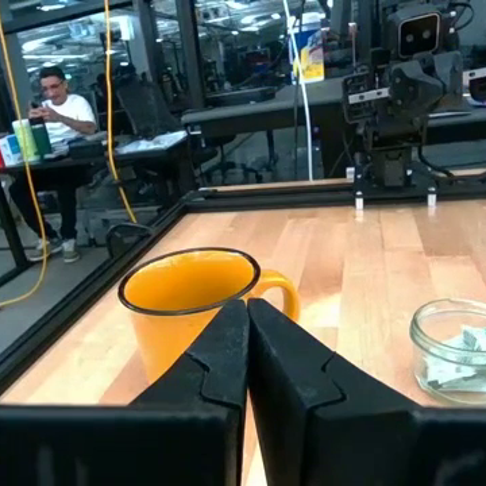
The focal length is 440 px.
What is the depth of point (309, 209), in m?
0.763
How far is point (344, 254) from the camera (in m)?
0.575
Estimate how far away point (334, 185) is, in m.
0.818
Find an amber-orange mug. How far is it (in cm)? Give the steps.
Position in the image: (176, 290)
Edges: (134, 328), (270, 270)
Size in pixels = √((270 − 134)² + (328 − 270)²) = 148 px
True size ≈ 12.1 cm
Distance from the camera = focal length × true size ÷ size in pixels = 440 × 12.1 ÷ 148 = 36.0 cm
